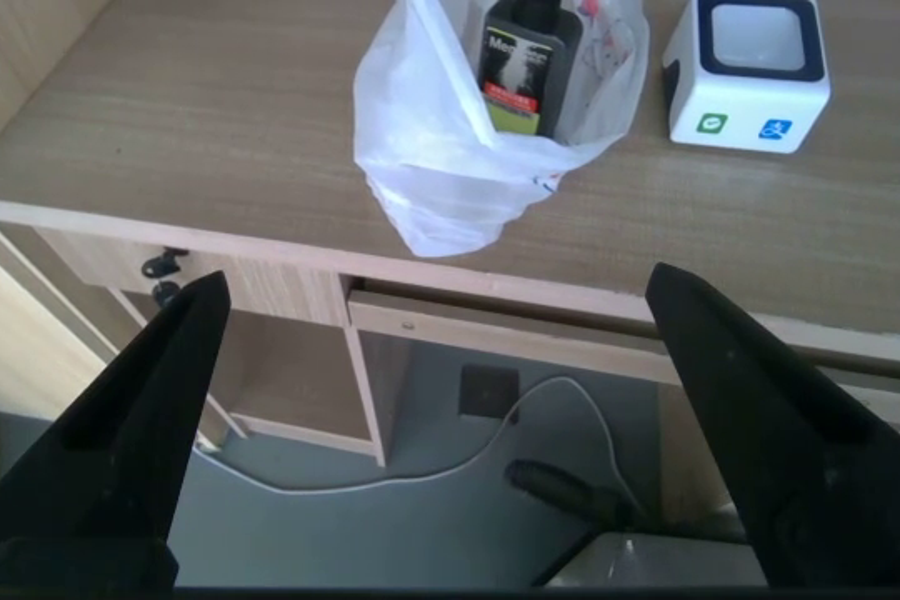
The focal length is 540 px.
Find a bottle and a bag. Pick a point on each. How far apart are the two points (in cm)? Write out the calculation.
Bottle: pixel (530, 39), depth ≈ 36.1 cm
Bag: pixel (457, 174), depth ≈ 32.1 cm
Difference in the image plane ≈ 11.5 cm
Depth difference = 36.1 − 32.1 = 4.0 cm
Straight-line distance = √(difference in the image plane² + depth difference²) = √(11.5² + 4.0²) = 12.2 cm
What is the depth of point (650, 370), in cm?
49.3
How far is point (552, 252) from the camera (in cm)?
38.6
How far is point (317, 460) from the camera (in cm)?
102.8
